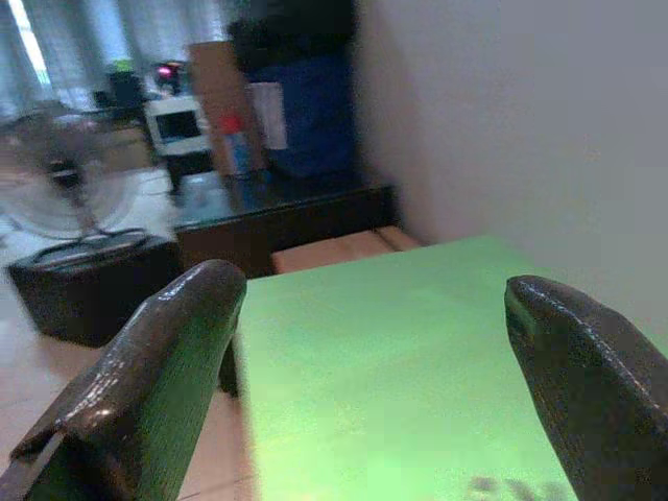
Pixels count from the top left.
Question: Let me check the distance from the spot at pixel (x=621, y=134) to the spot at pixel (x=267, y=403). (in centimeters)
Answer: 46.5 cm

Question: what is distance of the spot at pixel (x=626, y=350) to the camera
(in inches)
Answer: 2.7 in

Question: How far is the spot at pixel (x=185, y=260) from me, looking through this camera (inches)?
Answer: 37.5 in

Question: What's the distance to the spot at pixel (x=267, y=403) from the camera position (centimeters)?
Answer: 42.3 cm

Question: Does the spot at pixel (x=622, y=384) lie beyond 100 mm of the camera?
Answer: No

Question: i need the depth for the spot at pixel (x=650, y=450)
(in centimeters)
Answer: 6.2 cm

